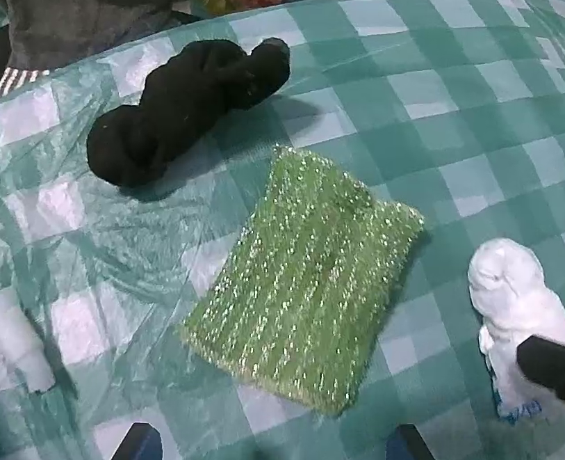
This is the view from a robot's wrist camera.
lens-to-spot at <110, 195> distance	19cm
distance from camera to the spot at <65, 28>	43cm
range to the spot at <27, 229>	18cm
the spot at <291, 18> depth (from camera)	23cm
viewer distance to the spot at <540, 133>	24cm
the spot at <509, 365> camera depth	17cm
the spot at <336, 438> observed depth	18cm
